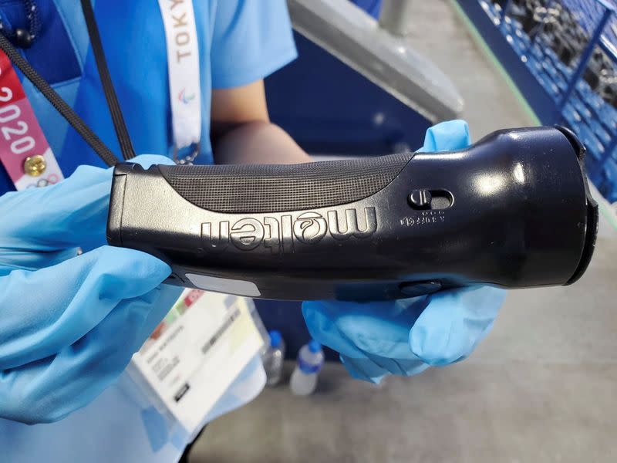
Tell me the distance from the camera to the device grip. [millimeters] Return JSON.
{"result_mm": 265}
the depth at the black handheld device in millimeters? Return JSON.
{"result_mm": 256}
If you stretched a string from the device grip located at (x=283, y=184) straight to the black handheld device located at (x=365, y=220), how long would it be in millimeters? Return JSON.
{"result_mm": 39}
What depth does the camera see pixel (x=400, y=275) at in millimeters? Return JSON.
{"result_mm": 260}
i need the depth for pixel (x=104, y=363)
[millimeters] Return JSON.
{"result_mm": 291}
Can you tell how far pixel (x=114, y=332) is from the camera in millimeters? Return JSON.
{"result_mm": 283}
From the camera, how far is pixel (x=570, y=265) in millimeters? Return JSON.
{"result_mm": 254}
